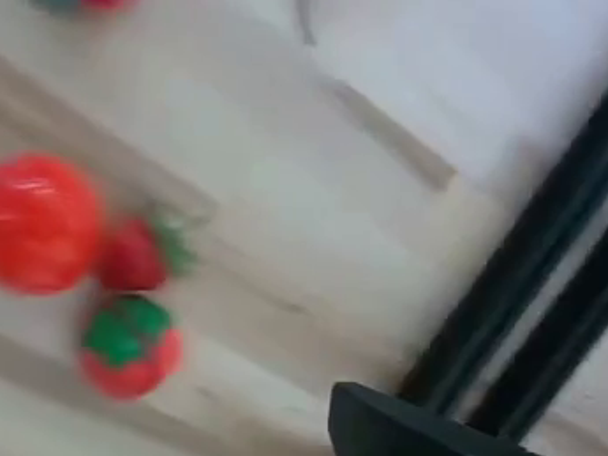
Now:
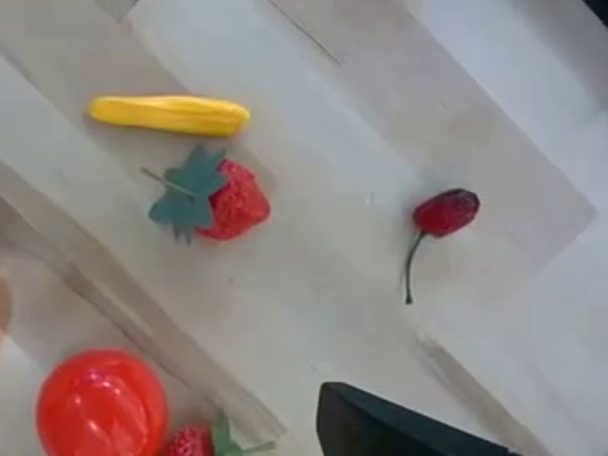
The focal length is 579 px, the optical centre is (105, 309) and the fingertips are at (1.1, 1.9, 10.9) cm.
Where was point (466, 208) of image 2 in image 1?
out of view
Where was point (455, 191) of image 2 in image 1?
out of view
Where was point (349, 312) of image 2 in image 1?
[254, 66]
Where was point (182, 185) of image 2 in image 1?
out of view
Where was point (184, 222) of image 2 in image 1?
out of view
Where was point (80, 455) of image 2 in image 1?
[22, 271]
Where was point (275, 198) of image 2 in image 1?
out of view
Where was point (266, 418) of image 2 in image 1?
[196, 195]
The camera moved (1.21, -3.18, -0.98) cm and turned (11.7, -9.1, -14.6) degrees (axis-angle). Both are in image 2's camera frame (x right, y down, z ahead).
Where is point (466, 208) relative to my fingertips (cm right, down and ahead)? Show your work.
In image 1: out of view, so can't triangulate
Depth: about 23.3 cm
Right of the camera: about 14.7 cm
Down from the camera: about -4.1 cm
Offset = (right, down, depth) - fingertips = (14.7, -4.1, 23.3) - (1.1, 1.9, 10.9) = (13.6, -6.0, 12.4) cm
Between the fingers? no
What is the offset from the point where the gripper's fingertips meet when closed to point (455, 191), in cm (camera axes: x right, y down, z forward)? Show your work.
In image 1: out of view, so can't triangulate
Depth: about 23.6 cm
Right of the camera: about 14.5 cm
Down from the camera: about -4.9 cm
Offset = (right, down, depth) - fingertips = (14.5, -4.9, 23.6) - (1.1, 1.9, 10.9) = (13.4, -6.8, 12.7) cm
Between the fingers? no
